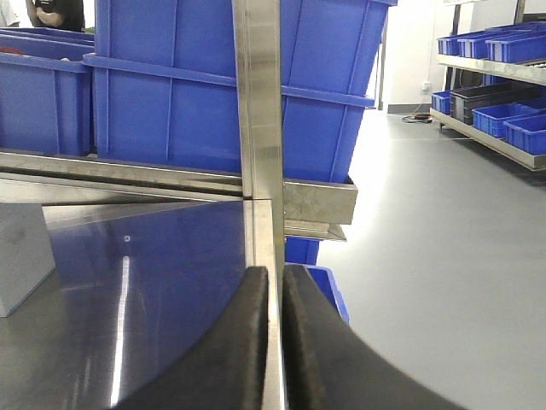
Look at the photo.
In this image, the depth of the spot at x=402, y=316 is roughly 167.2 centimetres.
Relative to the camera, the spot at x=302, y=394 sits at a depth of 7.3 centimetres.
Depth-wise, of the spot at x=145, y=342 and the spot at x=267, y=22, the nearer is the spot at x=145, y=342.
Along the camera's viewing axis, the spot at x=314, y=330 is 8.2 centimetres out.
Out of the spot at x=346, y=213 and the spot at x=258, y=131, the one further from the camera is the spot at x=346, y=213.
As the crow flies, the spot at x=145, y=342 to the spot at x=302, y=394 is 32.2 centimetres.
